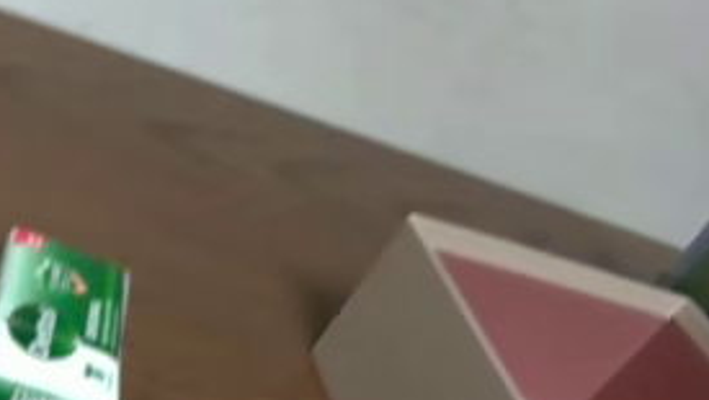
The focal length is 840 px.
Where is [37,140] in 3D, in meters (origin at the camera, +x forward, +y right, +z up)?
(0.450, -0.178, 0.034)

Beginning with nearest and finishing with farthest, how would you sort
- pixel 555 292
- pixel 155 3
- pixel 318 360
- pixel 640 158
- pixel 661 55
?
1. pixel 318 360
2. pixel 555 292
3. pixel 155 3
4. pixel 661 55
5. pixel 640 158

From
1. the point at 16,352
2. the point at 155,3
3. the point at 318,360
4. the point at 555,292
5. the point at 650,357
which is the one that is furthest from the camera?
the point at 155,3

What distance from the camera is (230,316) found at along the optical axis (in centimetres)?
41.9

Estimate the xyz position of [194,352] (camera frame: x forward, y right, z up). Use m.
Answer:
(0.381, -0.074, -0.070)

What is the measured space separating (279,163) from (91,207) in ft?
0.622

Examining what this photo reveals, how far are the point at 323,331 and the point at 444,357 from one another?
4.69 inches

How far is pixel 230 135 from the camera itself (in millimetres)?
587

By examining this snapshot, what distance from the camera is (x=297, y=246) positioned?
512 millimetres

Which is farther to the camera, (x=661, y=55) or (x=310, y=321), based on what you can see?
(x=661, y=55)

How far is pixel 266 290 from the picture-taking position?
17.87 inches

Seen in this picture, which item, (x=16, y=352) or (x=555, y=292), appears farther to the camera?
(x=555, y=292)

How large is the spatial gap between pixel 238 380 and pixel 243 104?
306 millimetres

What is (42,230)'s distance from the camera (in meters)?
0.389

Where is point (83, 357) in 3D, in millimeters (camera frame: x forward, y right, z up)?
(298, -100, -59)

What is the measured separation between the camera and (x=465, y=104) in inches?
28.80

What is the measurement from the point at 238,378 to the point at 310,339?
6.5 cm

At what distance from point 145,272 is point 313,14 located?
29.7 cm

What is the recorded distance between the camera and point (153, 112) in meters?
0.555

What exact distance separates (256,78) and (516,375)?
0.303 metres

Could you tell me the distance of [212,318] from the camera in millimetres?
408

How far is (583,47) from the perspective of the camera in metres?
0.734

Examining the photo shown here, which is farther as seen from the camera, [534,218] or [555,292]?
[534,218]
